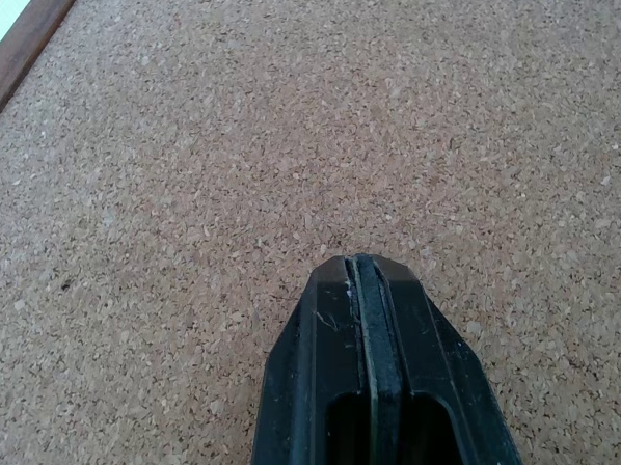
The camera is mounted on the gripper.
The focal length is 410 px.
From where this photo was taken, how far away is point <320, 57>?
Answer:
Point <320, 57> sits about 14.2 centimetres away.
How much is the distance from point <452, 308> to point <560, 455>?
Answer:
About 3.7 centimetres, straight-line.
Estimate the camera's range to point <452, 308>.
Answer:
About 10.0 centimetres.
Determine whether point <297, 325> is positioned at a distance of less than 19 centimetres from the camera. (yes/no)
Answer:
Yes.
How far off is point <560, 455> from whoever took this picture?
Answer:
The camera is 8.4 centimetres from point <560, 455>.
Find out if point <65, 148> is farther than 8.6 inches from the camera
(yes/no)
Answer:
No.
